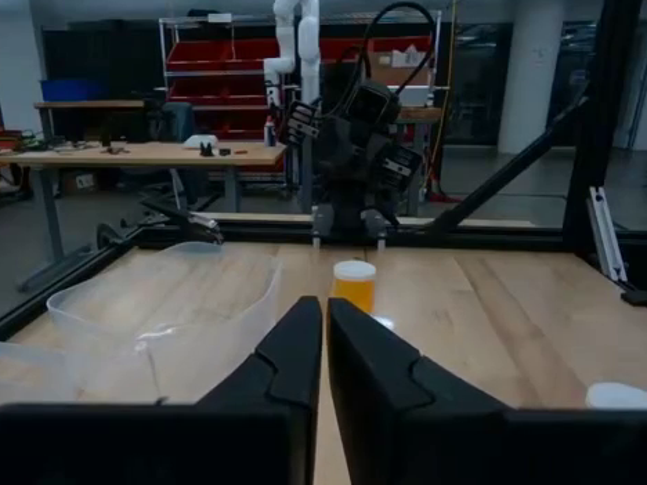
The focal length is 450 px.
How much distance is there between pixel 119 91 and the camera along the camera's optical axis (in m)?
4.054

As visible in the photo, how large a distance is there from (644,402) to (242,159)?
6.313 ft

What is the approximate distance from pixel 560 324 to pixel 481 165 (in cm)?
408.4

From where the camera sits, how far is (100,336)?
18.15 inches

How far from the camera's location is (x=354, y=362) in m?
0.080

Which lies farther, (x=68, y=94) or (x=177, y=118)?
(x=68, y=94)

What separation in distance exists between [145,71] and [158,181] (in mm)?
1132

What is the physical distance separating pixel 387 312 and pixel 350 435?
0.453 meters

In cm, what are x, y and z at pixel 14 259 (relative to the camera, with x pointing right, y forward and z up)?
(-205.0, 279.8, -11.0)

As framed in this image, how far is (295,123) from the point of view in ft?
1.913

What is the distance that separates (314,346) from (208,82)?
13.273 feet

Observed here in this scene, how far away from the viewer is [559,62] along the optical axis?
14.821 ft

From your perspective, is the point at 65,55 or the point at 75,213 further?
the point at 65,55

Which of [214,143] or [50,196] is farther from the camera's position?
[50,196]

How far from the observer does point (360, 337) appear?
83 mm

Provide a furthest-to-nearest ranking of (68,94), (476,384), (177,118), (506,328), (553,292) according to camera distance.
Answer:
1. (68,94)
2. (177,118)
3. (553,292)
4. (506,328)
5. (476,384)

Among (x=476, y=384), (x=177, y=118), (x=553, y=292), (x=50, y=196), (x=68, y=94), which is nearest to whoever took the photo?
(x=476, y=384)

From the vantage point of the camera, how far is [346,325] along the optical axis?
0.089m

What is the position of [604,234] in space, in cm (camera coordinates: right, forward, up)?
(38.4, 64.1, 1.1)

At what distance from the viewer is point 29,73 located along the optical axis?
3.959m

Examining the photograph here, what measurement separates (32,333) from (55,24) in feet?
15.225

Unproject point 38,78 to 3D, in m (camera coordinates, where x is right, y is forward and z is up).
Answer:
(-2.676, 3.972, 1.543)

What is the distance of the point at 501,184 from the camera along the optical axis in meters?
0.723
